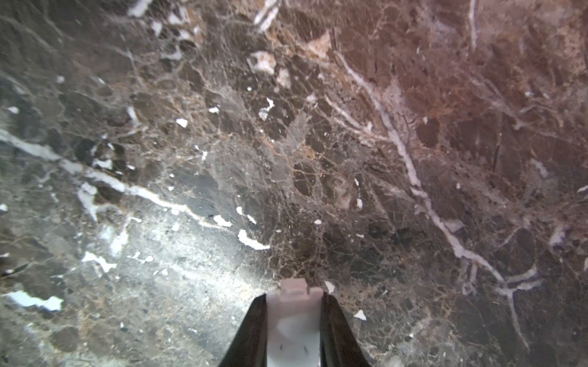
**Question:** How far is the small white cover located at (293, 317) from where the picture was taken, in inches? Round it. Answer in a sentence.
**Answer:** It's roughly 3 inches from the lens.

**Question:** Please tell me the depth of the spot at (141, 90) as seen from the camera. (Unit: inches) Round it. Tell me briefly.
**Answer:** Maybe 5 inches.

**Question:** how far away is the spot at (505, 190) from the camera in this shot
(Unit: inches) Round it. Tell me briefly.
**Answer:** About 5 inches from the camera.

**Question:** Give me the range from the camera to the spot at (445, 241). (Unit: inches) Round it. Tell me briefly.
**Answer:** Approximately 5 inches.

